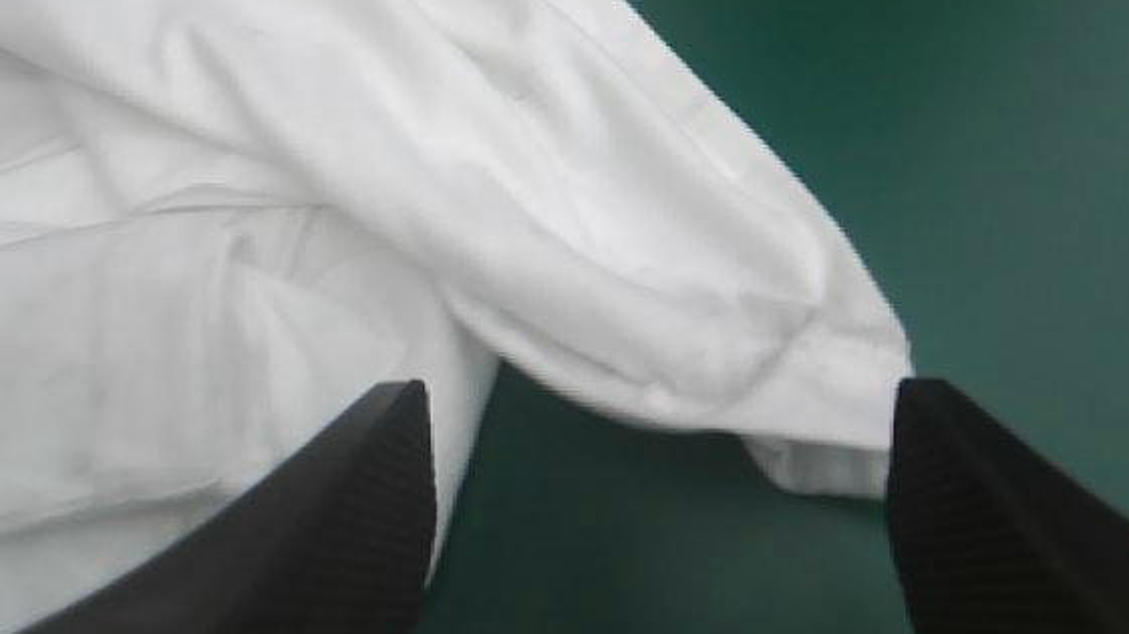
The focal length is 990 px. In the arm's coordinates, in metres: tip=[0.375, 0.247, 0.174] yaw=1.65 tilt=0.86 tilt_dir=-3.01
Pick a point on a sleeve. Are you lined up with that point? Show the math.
Sleeve: at (805, 359)
Spot straight below the gripper: (672, 560)
Error right in the image ~ 0.028 m
Error up in the image ~ 0.038 m
Image right, in the arm's axes = (cos(yaw), sin(yaw)) = (cos(1.65), sin(1.65)) = (-0.079, 0.997)
Image up, in the arm's axes = (-sin(yaw), cos(yaw)) = (-0.997, -0.079)
Move = error right * image right + error up * image up = 0.028 * (-0.079, 0.997) + 0.038 * (-0.997, -0.079) = (-0.040, 0.025) m
New position = tip + move = (0.375, 0.247) + (-0.040, 0.025) = (0.335, 0.272) m
Length of the move = sqrt((-0.040)**2 + 0.025**2) = 0.047 m
Lined up (within 0.02 m)? 0.047 >= 0.02, so no
